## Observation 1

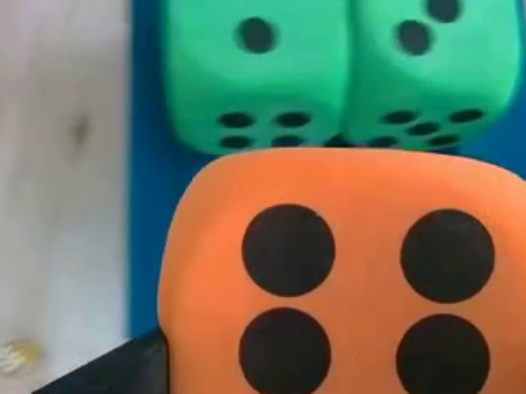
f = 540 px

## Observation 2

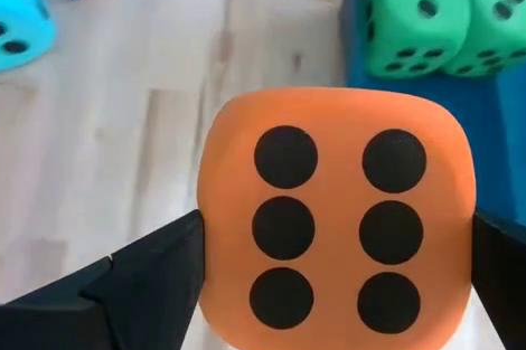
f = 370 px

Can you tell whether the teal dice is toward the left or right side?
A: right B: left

A

